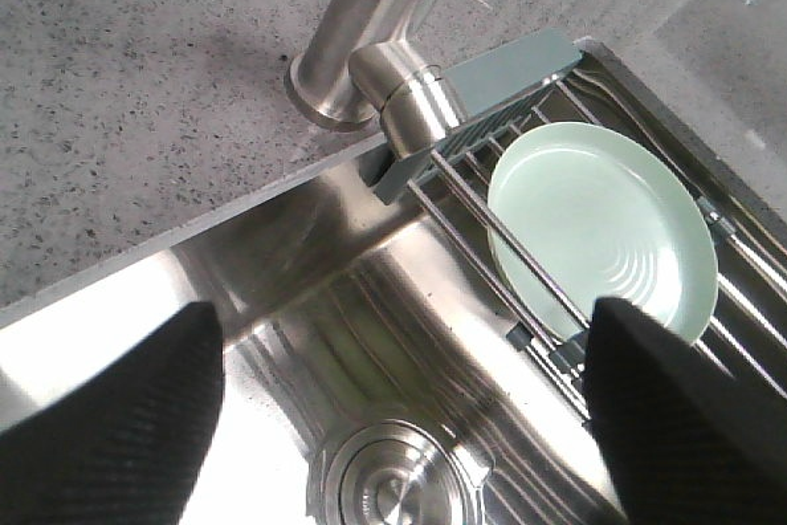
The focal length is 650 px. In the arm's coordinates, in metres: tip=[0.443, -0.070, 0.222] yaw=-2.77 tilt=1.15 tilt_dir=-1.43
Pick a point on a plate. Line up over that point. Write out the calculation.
Plate: at (604, 216)
Spot straight below the gripper: below the picture
Offset right in the picture ≈ 0.264 m
Offset up in the picture ≈ 0.246 m
Picture right, in the arm's axes = (cos(yaw), sin(yaw)) = (cos(-2.77), sin(-2.77)) = (-0.932, -0.363)
Picture up, in the arm's axes = (-sin(yaw), cos(yaw)) = (0.363, -0.932)
Move = offset right * picture right + offset up * picture up = 0.264 * (-0.932, -0.363) + 0.246 * (0.363, -0.932) = (-0.157, -0.325) m
Goal = tip + move = (0.443, -0.070) + (-0.157, -0.325) = (0.286, -0.395) m
Length of the move = sqrt((-0.157)^2 + (-0.325)^2) = 0.361 m
Lined up to begin with (within 0.02 m)? 0.361 >= 0.02, so no
